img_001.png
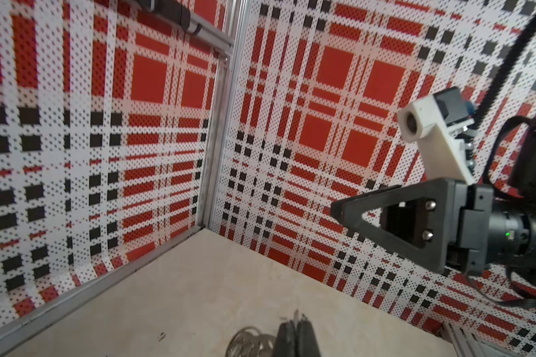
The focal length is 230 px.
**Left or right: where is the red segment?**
right

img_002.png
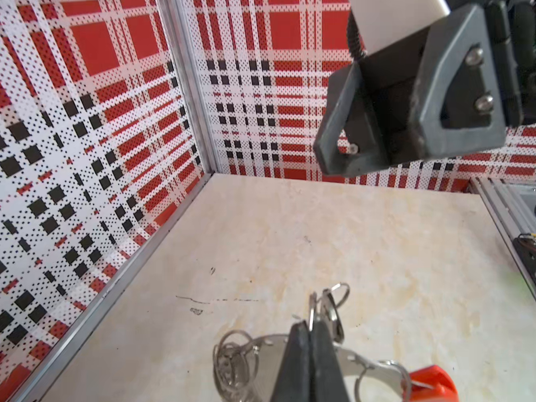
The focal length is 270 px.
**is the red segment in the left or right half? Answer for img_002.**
left

